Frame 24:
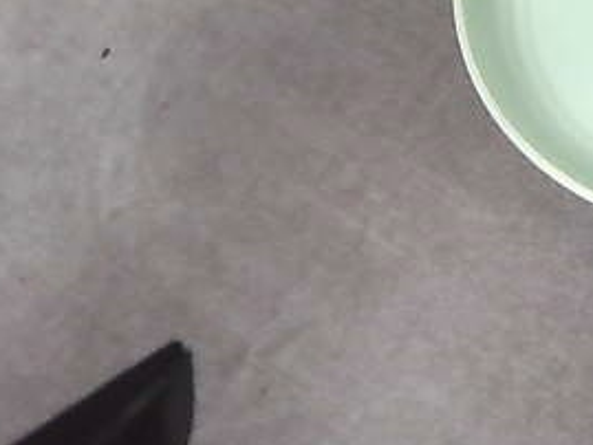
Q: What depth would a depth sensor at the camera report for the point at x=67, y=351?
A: approximately 15.4 in
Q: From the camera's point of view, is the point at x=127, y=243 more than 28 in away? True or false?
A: false
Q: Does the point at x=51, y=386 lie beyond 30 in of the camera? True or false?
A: false
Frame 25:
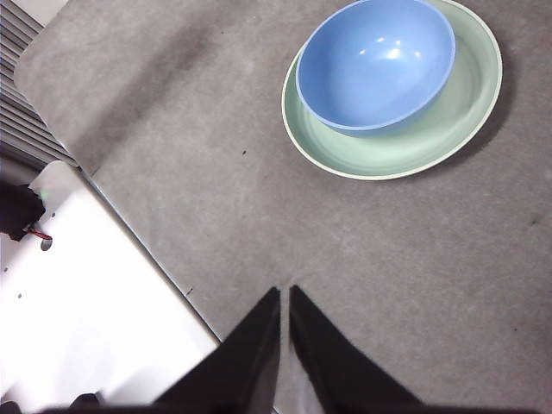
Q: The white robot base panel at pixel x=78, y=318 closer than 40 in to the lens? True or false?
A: true
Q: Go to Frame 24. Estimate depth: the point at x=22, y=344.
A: approximately 15.8 in
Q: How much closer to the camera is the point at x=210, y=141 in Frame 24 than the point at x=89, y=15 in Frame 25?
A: 9.0 in
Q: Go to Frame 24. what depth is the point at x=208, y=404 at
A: approximately 14.1 in
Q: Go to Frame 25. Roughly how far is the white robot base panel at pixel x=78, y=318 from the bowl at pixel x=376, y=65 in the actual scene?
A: approximately 16.6 in
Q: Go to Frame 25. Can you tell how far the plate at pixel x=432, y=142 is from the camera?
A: approximately 13.8 in
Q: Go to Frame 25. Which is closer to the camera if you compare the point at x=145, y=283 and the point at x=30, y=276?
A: the point at x=145, y=283
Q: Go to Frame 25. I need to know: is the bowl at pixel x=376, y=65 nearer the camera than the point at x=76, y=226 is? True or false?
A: true
